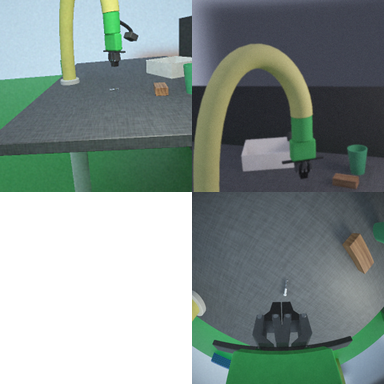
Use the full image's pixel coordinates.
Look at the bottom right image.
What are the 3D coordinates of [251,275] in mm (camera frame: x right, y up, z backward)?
(-73, 25, -185)

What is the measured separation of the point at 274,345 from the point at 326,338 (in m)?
0.20

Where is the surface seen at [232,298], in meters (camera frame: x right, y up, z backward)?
(-0.135, -0.025, -0.208)

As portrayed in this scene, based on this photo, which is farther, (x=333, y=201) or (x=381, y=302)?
(x=381, y=302)

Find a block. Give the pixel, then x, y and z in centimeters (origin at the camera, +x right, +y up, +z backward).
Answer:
(359, 252), at (13.8, 6.7, -14.5)

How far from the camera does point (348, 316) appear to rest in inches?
10.40

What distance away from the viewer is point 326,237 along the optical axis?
157 millimetres

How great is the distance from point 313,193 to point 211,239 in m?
0.22

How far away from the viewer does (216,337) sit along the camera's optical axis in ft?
4.55

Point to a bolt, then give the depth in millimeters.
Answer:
[285,288], 196 millimeters

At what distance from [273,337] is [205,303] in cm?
24.0

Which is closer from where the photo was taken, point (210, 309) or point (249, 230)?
point (249, 230)

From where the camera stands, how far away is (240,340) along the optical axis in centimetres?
30.1

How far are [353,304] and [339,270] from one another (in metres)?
0.13

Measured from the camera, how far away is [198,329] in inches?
51.25

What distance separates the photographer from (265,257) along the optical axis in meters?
0.17

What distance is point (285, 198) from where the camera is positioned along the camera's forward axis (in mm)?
118

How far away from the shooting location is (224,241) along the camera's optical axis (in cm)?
14.5
